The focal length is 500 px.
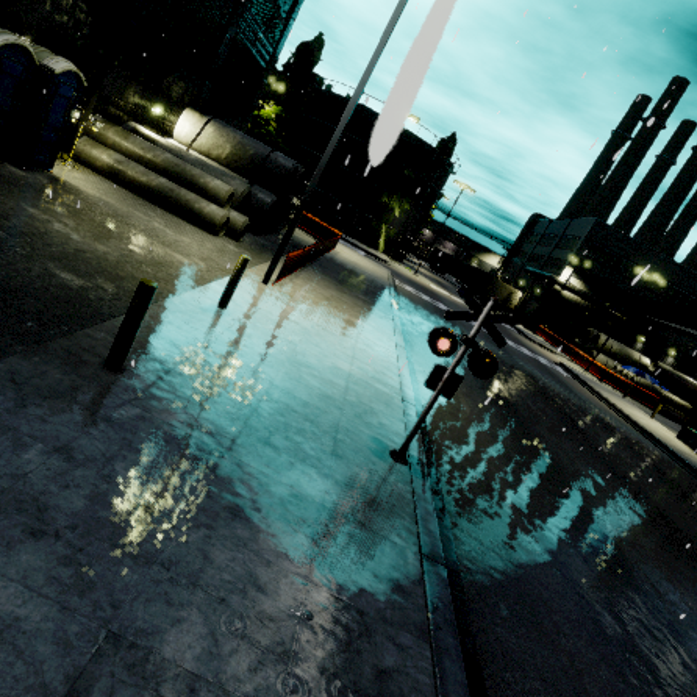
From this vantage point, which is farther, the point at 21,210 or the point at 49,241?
the point at 21,210

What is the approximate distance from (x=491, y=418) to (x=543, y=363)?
75.8 ft

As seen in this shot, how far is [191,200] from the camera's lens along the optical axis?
17123 millimetres

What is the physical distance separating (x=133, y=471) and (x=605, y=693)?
5660 mm

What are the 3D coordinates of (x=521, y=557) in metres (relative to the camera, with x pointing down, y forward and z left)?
(3.10, 7.69, -2.58)

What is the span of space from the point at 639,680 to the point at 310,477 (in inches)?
186

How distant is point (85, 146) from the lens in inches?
663

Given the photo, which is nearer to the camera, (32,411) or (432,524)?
(32,411)

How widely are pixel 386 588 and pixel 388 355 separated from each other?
353 inches

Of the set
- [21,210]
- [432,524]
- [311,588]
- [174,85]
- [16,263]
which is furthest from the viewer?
[174,85]

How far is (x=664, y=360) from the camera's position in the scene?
50918 mm

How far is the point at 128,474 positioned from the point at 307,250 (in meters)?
14.1

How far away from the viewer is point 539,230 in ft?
252

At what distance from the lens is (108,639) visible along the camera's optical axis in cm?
325

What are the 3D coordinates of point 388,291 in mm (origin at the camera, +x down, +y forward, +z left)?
(-3090, 26585, -2118)

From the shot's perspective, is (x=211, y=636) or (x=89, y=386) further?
(x=89, y=386)

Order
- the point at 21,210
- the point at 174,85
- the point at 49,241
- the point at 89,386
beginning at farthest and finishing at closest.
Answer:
the point at 174,85 → the point at 21,210 → the point at 49,241 → the point at 89,386

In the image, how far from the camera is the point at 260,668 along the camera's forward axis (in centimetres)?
362

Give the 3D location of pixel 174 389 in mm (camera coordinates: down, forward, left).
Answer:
(518, 6395, 2230)

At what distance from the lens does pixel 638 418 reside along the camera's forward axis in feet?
102

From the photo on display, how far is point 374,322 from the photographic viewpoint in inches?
666

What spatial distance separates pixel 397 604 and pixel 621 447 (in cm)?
1864

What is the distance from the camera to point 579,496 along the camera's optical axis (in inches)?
466
